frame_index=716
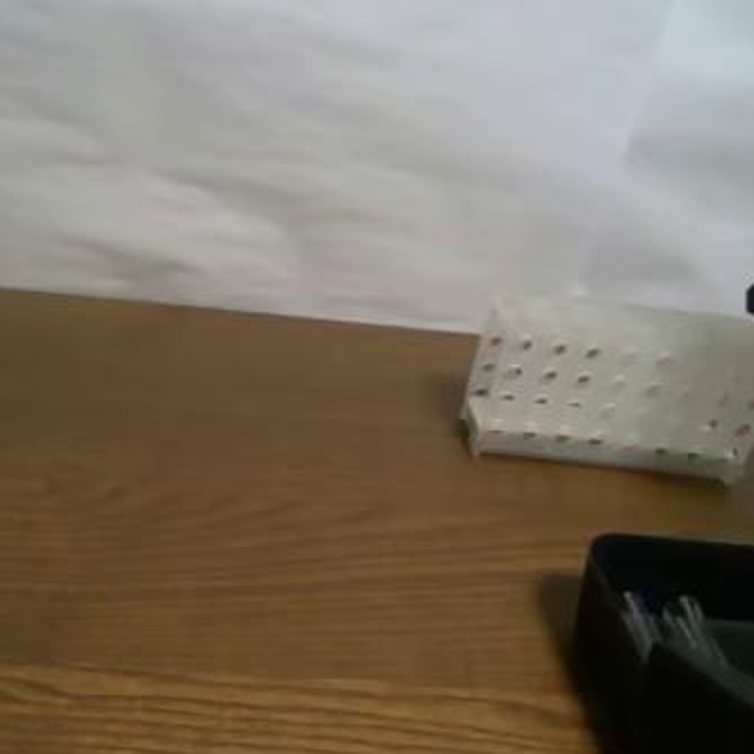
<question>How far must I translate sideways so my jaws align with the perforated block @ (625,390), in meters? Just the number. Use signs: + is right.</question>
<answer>0.211</answer>
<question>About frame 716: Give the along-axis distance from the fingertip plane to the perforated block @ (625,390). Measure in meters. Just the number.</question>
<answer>0.355</answer>
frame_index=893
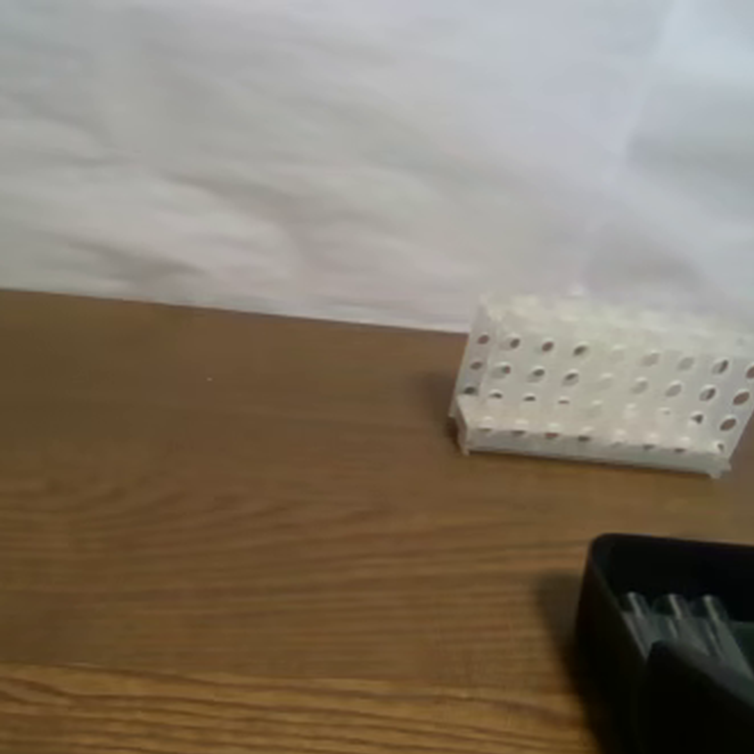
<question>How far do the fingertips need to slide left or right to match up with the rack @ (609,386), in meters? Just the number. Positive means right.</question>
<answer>0.201</answer>
